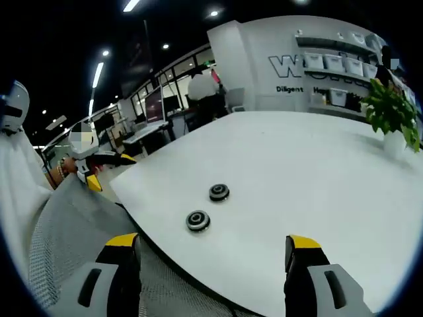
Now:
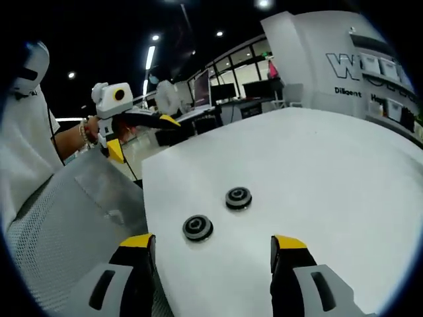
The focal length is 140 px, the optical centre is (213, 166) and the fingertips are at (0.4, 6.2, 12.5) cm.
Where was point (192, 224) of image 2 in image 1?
[193, 218]
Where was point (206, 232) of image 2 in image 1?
[206, 222]
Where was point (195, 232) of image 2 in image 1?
[197, 223]
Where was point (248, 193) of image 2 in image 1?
[226, 187]
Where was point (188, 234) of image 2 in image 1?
[191, 226]
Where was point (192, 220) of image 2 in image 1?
[192, 215]
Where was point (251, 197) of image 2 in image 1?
[229, 190]
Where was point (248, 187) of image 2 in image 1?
[225, 183]
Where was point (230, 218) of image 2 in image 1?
[217, 208]
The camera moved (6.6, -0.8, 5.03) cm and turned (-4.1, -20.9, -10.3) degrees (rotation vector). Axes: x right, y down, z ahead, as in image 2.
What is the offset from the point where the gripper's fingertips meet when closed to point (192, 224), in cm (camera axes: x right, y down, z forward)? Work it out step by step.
In image 1: (193, 218)
Lens distortion: small
Without the rotation = (193, 218) rotated by (4.1, 20.9, 10.3) degrees = (236, 207)
Disparity in x = 236 − 192 = 44 px
Pixels from centre = 236 − 213 = 23 px
Depth = (focal length × move right − pixels from centre × move ahead) ÷ disparity = (140 × 6.6 − 23 × 5.03) ÷ 44 = (924 − 115.69) ÷ 44 = 808.31 ÷ 44 = 18.4 cm
Right of the camera ≈ -3.0 cm
Down from the camera ≈ 8.2 cm
From the fingertips = (right, down, depth) − fingertips = (-3.0, 8.2, 18.4) − (0.4, 6.2, 12.5) = (-3.4, 2.0, 5.9) cm
Between the fingers? no
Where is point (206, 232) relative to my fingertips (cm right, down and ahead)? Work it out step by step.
In image 1: (206, 222)
Lens distortion: small
Without the rotation = (206, 222) rotated by (4.1, 20.9, 10.3) degrees = (248, 215)
Disparity in x = 248 − 206 = 42 px
Pixels from centre = 248 − 213 = 35 px
Depth = (focal length × move right − pixels from centre × move ahead) ÷ disparity = (140 × 6.6 − 35 × 5.03) ÷ 42 = (924 − 176.05) ÷ 42 = 747.95 ÷ 42 = 17.8 cm
Right of the camera ≈ -1.0 cm
Down from the camera ≈ 9.0 cm
From the fingertips = (right, down, depth) − fingertips = (-1.0, 9.0, 17.8) − (0.4, 6.2, 12.5) = (-1.4, 2.8, 5.3) cm
Between the fingers? no
